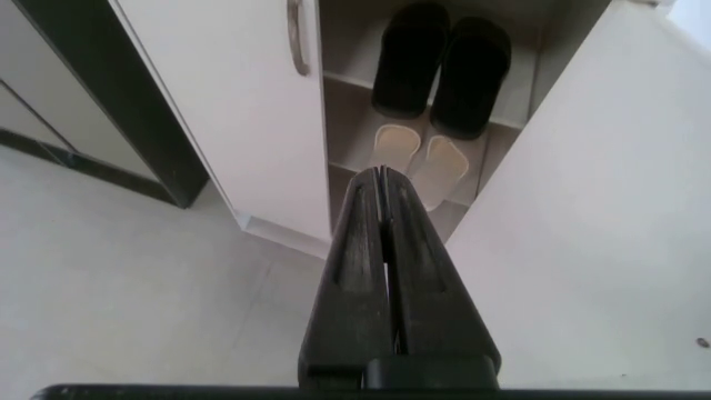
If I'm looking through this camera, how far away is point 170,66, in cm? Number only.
56.5

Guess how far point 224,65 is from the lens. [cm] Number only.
53.1

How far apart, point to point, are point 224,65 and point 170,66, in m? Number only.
0.104

